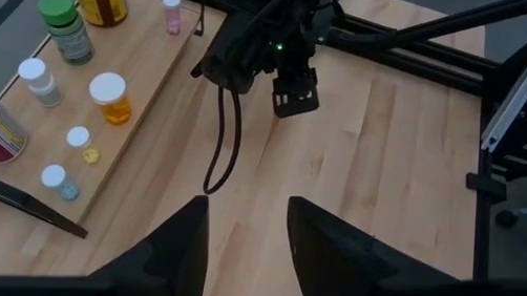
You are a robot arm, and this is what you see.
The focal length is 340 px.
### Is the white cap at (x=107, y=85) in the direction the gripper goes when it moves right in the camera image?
no

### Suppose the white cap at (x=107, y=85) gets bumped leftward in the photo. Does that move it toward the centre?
no

